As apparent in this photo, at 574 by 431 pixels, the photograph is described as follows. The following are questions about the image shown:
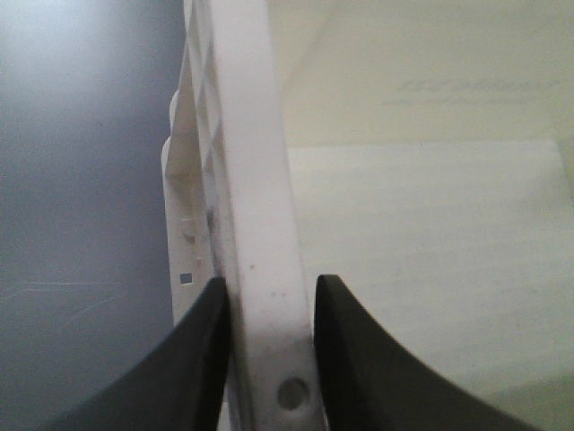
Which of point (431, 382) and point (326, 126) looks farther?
point (326, 126)

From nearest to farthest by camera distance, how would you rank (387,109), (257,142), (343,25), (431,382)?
(431,382)
(257,142)
(343,25)
(387,109)

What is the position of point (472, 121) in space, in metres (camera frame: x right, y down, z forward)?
(0.152, -0.057, 0.345)

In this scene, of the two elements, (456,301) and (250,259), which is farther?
(456,301)

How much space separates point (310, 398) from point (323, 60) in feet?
0.629

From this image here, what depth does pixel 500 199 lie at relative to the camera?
37.6cm

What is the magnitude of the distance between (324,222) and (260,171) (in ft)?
0.761

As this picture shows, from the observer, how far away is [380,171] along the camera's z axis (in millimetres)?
352

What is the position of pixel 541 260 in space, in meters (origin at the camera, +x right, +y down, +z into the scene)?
(0.221, 0.055, 0.371)

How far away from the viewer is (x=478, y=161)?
382 millimetres

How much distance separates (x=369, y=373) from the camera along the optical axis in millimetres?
75

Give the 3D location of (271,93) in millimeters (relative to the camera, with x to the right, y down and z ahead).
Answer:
(-1, -25, 109)

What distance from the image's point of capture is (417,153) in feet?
1.199

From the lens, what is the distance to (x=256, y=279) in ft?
0.309

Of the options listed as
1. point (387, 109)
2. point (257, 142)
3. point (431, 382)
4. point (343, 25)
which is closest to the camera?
point (431, 382)

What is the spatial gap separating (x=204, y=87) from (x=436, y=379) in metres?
0.094

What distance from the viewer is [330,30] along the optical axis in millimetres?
218

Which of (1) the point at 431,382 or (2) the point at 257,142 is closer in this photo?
(1) the point at 431,382

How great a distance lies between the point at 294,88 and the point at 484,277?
0.212 meters

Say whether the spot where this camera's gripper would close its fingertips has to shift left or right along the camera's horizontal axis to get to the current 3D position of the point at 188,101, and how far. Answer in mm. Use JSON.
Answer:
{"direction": "left", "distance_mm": 46}

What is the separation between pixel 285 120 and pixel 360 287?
0.132m

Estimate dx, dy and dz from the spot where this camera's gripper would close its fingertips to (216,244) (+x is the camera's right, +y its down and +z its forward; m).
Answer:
(-0.018, -0.016, 0.009)

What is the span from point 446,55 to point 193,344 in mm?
237

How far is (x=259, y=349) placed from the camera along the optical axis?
89 millimetres

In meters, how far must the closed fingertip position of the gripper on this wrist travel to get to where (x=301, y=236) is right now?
0.204

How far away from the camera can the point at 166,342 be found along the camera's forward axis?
3.21 inches

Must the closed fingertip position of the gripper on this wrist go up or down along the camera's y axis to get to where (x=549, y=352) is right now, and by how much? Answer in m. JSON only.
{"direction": "down", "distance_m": 0.094}
